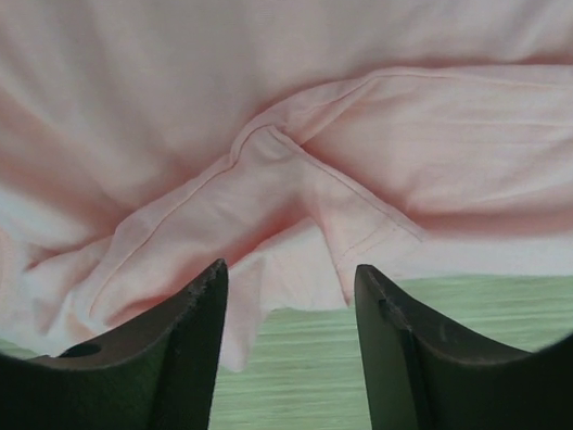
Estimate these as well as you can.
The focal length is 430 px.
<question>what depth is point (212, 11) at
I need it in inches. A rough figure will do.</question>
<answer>7</answer>
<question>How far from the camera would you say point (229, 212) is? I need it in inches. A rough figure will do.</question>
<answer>8</answer>
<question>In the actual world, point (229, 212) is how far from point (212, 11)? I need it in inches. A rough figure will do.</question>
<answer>4</answer>
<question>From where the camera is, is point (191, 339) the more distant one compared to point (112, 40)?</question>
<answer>no</answer>
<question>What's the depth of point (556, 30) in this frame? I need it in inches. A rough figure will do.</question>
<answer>7</answer>
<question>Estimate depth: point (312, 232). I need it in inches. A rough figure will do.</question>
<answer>8</answer>
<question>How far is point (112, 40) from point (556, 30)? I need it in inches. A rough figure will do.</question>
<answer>7</answer>
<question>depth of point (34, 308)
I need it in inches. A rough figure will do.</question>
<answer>10</answer>
